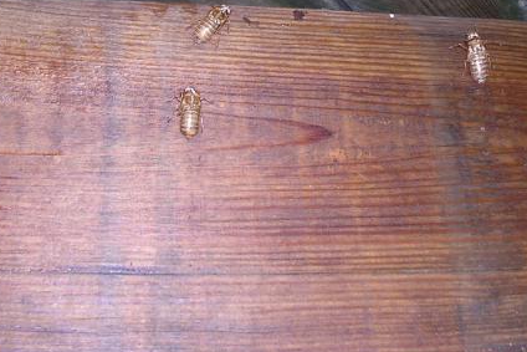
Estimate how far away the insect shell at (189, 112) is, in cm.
42.8
